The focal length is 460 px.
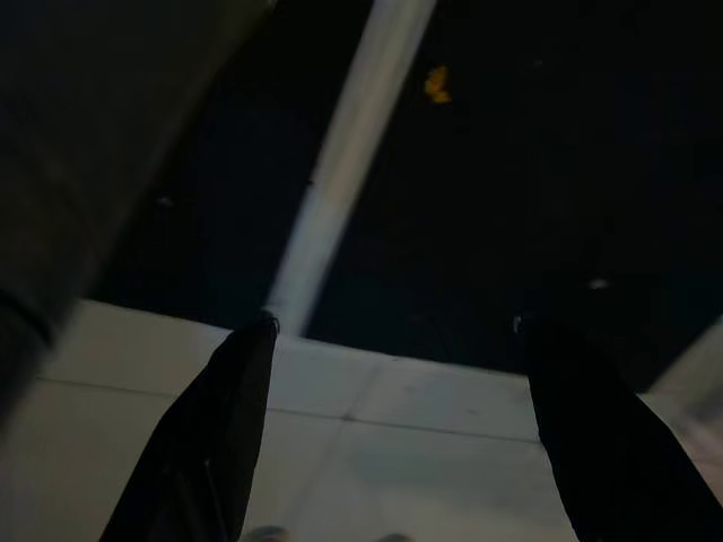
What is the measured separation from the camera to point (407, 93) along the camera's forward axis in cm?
57.6

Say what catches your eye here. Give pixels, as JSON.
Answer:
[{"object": "small yellow scrap", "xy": [436, 81]}]

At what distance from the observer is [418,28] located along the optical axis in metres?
0.535

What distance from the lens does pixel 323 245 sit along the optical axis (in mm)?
698

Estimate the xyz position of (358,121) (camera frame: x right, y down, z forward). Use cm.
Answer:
(-0.4, -18.4, 58.6)

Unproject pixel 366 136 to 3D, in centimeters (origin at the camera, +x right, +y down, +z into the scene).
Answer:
(0.6, -16.9, 60.1)

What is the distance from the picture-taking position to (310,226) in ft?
2.209

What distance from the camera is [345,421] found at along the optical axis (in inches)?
38.35

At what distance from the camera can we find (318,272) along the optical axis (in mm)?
724

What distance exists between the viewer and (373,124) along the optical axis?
59.2cm

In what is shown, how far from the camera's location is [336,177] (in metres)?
0.630
